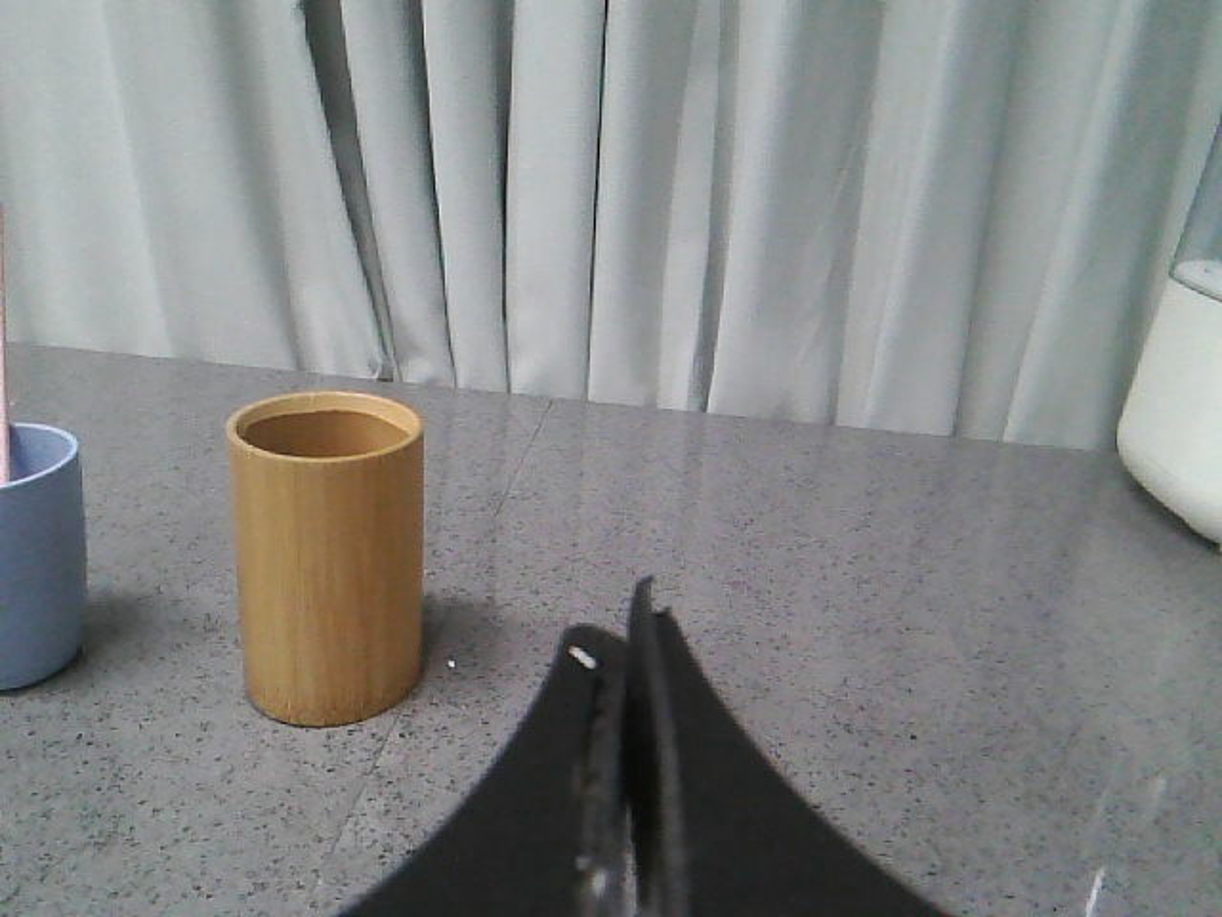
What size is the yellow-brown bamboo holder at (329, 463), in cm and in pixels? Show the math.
Real size ≈ 15.0 cm
Edges: (325, 392), (325, 725)
Apparent size = 725 − 392 = 333 px
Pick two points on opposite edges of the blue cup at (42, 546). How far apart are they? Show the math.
Real size ≈ 11.5 cm
Edges: (42, 425), (42, 677)
Apparent size = 677 − 425 = 252 px
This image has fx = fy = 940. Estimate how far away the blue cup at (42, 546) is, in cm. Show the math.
Distance from the camera = focal length × real size / apparent size = 940 × 11.5 / 252 = 42.9 cm
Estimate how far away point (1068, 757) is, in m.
0.44
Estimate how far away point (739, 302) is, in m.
0.80
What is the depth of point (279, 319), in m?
0.85
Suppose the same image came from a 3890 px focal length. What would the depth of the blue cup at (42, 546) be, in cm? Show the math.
Distance from the camera = focal length × real size / apparent size = 3890 × 11.5 / 252 = 177.5 cm
